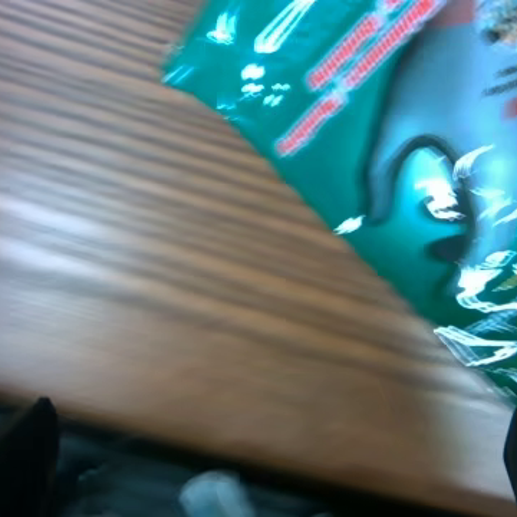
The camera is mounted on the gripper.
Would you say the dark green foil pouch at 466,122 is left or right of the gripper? My answer: right.
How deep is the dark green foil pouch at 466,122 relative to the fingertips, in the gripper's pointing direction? It's 4.7 inches.
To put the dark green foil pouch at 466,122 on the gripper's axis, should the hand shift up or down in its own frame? Shift up.
